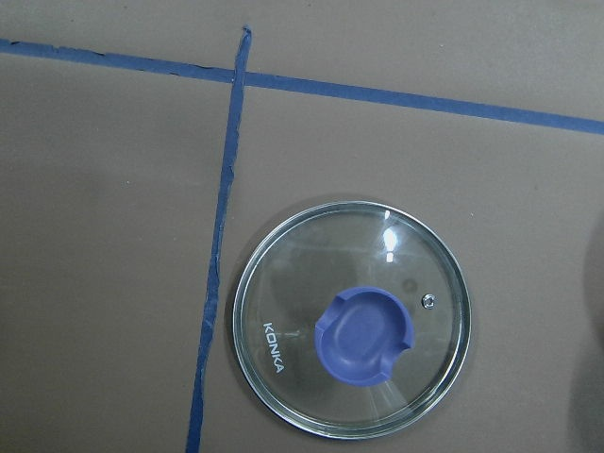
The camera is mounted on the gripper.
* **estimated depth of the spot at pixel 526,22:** 12.8 inches
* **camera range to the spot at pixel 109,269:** 12.5 inches
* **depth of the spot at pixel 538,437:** 12.9 inches
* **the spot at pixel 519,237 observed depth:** 12.9 inches
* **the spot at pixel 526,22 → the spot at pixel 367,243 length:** 7.9 inches
